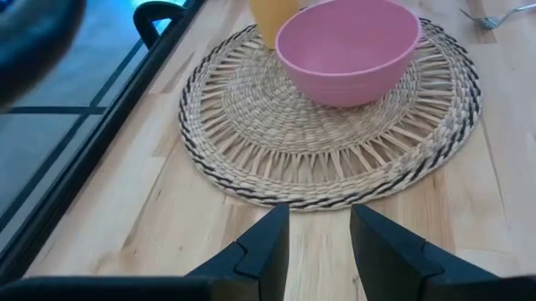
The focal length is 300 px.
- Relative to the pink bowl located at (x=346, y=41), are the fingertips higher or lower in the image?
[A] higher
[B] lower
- B
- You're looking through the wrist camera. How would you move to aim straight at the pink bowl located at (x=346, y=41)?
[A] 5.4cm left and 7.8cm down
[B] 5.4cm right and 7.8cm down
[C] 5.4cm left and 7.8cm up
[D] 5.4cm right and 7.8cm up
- D
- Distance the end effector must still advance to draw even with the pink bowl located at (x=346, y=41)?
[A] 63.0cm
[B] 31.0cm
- B
